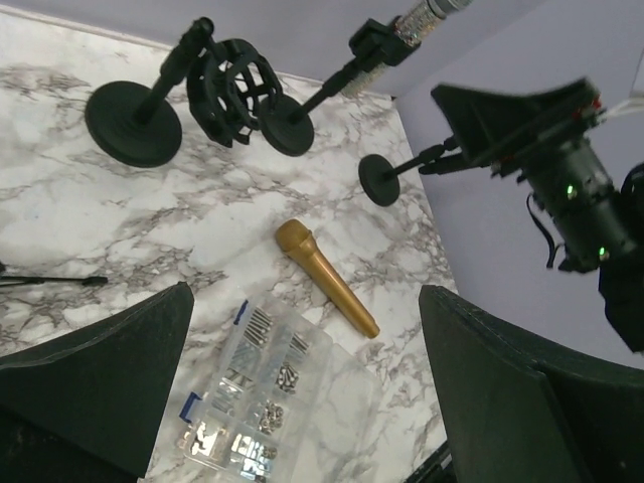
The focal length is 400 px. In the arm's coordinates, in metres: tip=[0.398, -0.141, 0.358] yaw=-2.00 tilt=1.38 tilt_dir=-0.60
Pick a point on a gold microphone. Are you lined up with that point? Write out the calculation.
Gold microphone: at (296, 240)
Where the gripper would land if lowered straight down: (91, 377)
Offset right in the image ≈ 0.206 m
Offset up in the image ≈ 0.193 m
Image right, in the arm's axes = (cos(yaw), sin(yaw)) = (cos(-2.00), sin(-2.00)) = (-0.416, -0.909)
Image up, in the arm's axes = (-sin(yaw), cos(yaw)) = (0.909, -0.416)
Move = offset right × image right + offset up × image up = 0.206 × (-0.416, -0.909) + 0.193 × (0.909, -0.416) = (0.090, -0.268) m
Goal = tip + move = (0.398, -0.141) + (0.090, -0.268) = (0.488, -0.409) m
Length of the move = √(0.090² + (-0.268)²) = 0.283 m
Lined up (within 0.02 m)? 0.283 ≥ 0.02, so no
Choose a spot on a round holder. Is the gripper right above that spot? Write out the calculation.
Round holder: at (139, 145)
Where the gripper would land if lowered straight down: (91, 377)
Offset right in the image ≈ -0.012 m, after correcting for the viewing angle (in raw pixels, the point is right of the landing spot)
Offset up in the image ≈ 0.260 m
Image right, in the arm's axes = (cos(yaw), sin(yaw)) = (cos(-2.00), sin(-2.00)) = (-0.416, -0.909)
Image up, in the arm's axes = (-sin(yaw), cos(yaw)) = (0.909, -0.416)
Move = offset right × image right + offset up × image up = -0.012 × (-0.416, -0.909) + 0.260 × (0.909, -0.416) = (0.241, -0.097) m
Goal = tip + move = (0.398, -0.141) + (0.241, -0.097) = (0.639, -0.238) m
Length of the move = √(0.241² + (-0.097)²) = 0.260 m
Lined up (within 0.02 m)? 0.260 ≥ 0.02, so no
